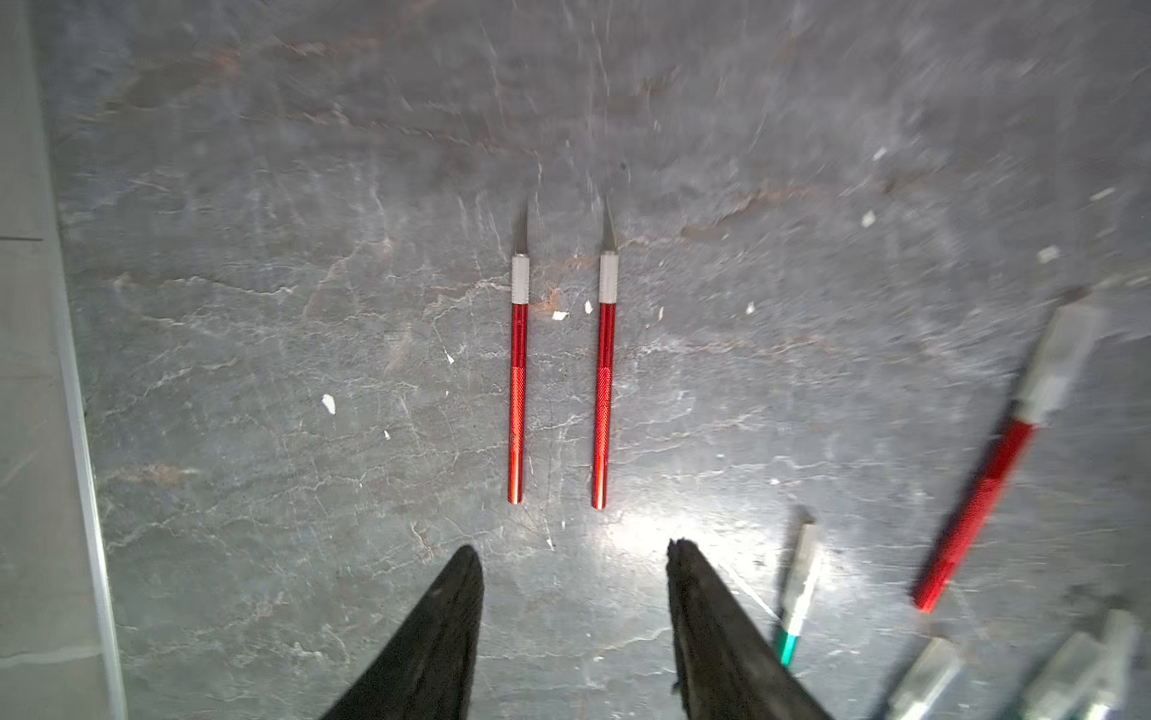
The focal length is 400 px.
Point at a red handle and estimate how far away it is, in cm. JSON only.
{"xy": [1009, 451], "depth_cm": 17.3}
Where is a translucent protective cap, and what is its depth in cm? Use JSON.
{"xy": [937, 666], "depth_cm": 19.7}
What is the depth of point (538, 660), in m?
0.223
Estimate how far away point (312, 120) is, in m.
0.186
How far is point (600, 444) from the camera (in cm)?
19.6
